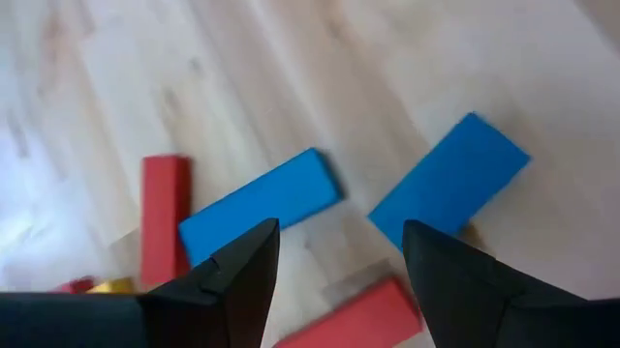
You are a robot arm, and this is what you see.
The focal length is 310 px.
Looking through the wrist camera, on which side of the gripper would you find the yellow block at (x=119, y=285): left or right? left
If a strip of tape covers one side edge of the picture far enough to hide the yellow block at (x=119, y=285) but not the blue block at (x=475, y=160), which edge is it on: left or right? left
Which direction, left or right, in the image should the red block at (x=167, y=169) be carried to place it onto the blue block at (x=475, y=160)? right
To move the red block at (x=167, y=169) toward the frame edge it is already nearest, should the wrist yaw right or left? right
